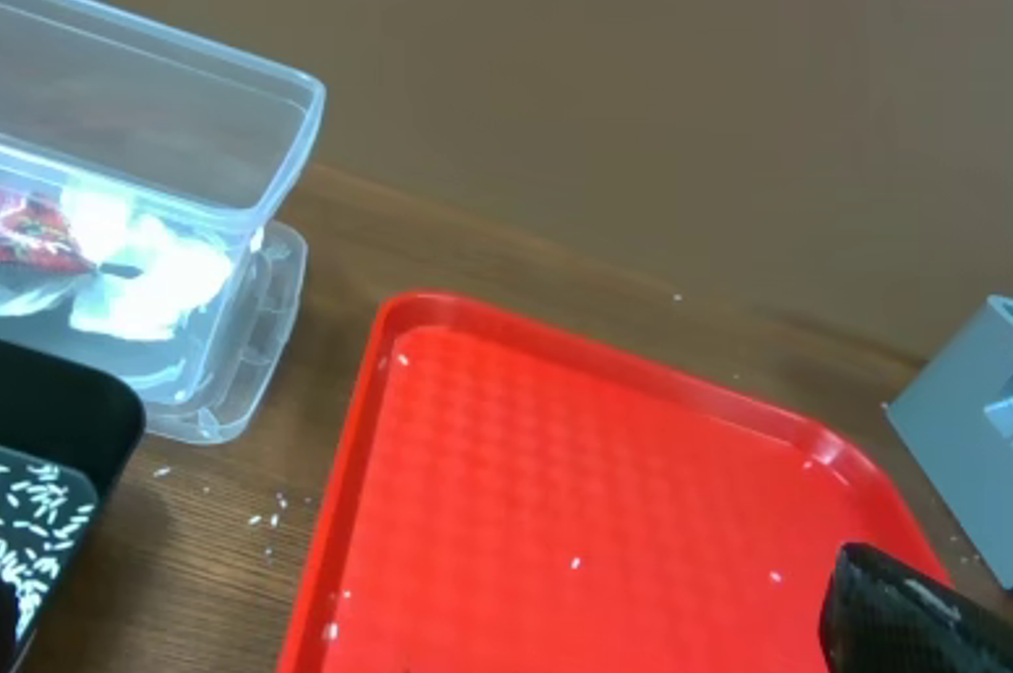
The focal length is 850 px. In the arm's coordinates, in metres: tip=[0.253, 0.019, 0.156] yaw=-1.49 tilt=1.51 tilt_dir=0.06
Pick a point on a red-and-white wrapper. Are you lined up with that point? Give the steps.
Red-and-white wrapper: pixel (30, 233)
Going straight down, the gripper lands: below the image
Error right in the image ~ -0.114 m
Error up in the image ~ 0.210 m
Image right, in the arm's axes = (cos(yaw), sin(yaw)) = (cos(-1.49), sin(-1.49)) = (0.081, -0.997)
Image up, in the arm's axes = (-sin(yaw), cos(yaw)) = (0.997, 0.081)
Move = error right * image right + error up * image up = -0.114 * (0.081, -0.997) + 0.210 * (0.997, 0.081) = (0.200, 0.131) m
New position = tip + move = (0.253, 0.019) + (0.200, 0.131) = (0.453, 0.150) m
Distance to move = sqrt(0.200**2 + 0.131**2) = 0.239 m
Lined up (within 0.02 m)? 0.239 >= 0.02, so no
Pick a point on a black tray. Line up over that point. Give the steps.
Black tray: pixel (79, 405)
Going straight down, the gripper lands: below the image
Error right in the image ~ -0.078 m
Error up in the image ~ 0.174 m
Image right, in the arm's axes = (cos(yaw), sin(yaw)) = (cos(-1.49), sin(-1.49)) = (0.081, -0.997)
Image up, in the arm's axes = (-sin(yaw), cos(yaw)) = (0.997, 0.081)
Move = error right * image right + error up * image up = -0.078 * (0.081, -0.997) + 0.174 * (0.997, 0.081) = (0.167, 0.092) m
New position = tip + move = (0.253, 0.019) + (0.167, 0.092) = (0.420, 0.111) m
Distance to move = sqrt(0.167**2 + 0.092**2) = 0.191 m
Lined up before the move (within 0.02 m)? 0.191 >= 0.02, so no
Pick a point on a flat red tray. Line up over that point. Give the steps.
Flat red tray: pixel (599, 499)
Going straight down, the gripper lands: below the image
Error right in the image ~ 0.145 m
Error up in the image ~ 0.226 m
Image right, in the arm's axes = (cos(yaw), sin(yaw)) = (cos(-1.49), sin(-1.49)) = (0.081, -0.997)
Image up, in the arm's axes = (-sin(yaw), cos(yaw)) = (0.997, 0.081)
Move = error right * image right + error up * image up = 0.145 * (0.081, -0.997) + 0.226 * (0.997, 0.081) = (0.237, -0.126) m
New position = tip + move = (0.253, 0.019) + (0.237, -0.126) = (0.490, -0.107) m
Distance to move = sqrt(0.237**2 + (-0.126)**2) = 0.268 m
Lined up before the move (within 0.02 m)? 0.268 >= 0.02, so no
